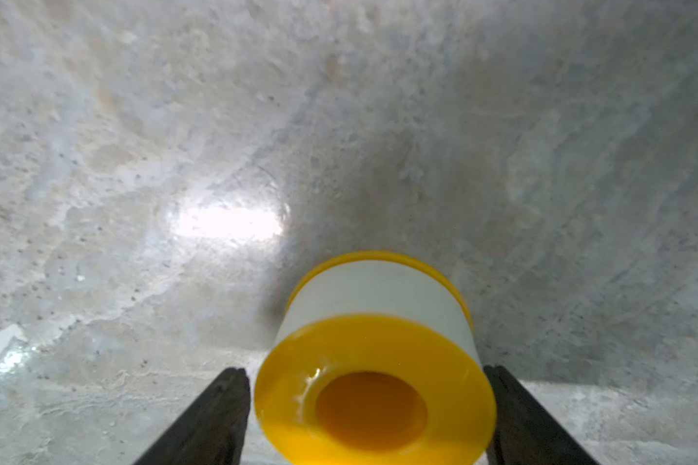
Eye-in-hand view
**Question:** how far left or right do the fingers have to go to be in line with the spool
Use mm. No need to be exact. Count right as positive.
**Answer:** +7

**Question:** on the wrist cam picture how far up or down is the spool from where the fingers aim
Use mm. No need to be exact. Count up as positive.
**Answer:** +33

